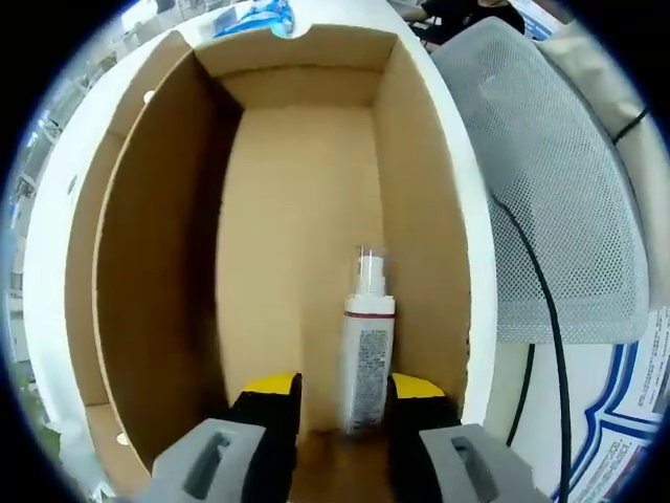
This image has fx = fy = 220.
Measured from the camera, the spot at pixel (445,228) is 8.2 centimetres away.
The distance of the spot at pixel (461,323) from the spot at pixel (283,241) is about 12.1 centimetres.
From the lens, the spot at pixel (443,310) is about 8.5 centimetres away.
